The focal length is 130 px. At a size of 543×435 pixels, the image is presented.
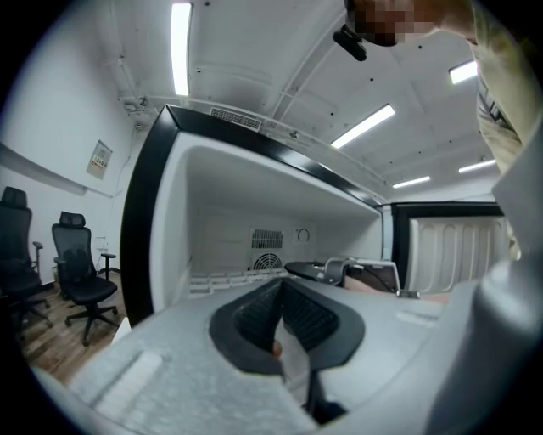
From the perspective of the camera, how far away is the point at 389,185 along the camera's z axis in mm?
4227

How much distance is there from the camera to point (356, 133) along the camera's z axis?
1687 millimetres

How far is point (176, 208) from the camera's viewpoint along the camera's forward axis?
0.085m

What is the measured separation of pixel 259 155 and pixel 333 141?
2626mm

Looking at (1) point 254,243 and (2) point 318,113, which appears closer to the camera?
(1) point 254,243

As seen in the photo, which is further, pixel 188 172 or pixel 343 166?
pixel 343 166

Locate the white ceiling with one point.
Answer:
(280, 51)

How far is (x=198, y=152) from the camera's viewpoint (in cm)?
8.0

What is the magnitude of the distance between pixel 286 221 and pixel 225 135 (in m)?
0.294

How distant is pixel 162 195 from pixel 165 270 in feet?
0.159

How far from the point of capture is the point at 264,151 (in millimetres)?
100

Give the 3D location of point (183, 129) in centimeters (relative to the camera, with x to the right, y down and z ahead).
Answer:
(-6.3, -6.1, 6.8)

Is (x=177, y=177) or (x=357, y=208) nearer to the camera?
(x=177, y=177)

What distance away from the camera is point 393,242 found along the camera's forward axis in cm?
22.5

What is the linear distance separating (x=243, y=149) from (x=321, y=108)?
2.949 meters

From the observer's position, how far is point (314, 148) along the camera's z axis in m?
2.869

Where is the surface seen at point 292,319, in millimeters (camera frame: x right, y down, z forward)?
(14, 82, 85)

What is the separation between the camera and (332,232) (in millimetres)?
363
